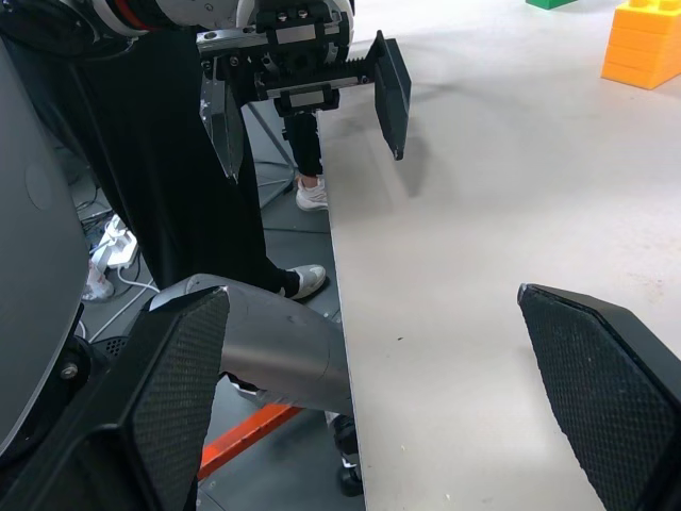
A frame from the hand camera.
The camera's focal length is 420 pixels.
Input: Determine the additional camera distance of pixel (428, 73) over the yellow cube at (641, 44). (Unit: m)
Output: 0.071 m
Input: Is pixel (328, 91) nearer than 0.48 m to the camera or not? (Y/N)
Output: Y
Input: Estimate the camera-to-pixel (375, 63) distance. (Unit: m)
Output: 0.211 m
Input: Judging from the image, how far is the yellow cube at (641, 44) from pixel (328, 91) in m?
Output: 0.167 m
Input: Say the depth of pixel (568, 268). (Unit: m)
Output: 0.150 m
